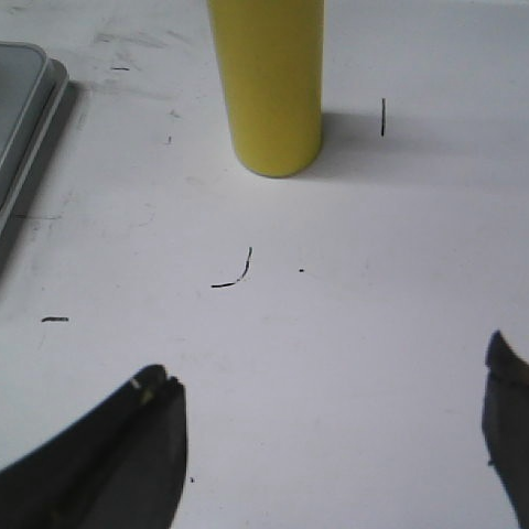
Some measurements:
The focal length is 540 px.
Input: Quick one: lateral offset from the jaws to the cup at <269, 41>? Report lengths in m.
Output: Roughly 0.031m left.
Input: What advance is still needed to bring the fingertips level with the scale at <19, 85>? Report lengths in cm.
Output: I'd say 28.4cm.
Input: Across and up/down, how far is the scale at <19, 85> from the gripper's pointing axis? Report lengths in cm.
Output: Go 20.7cm left and 4.6cm up.
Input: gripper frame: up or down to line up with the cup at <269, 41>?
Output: Move up.
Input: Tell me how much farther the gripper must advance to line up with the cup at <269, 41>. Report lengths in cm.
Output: About 20.0cm along the axis.
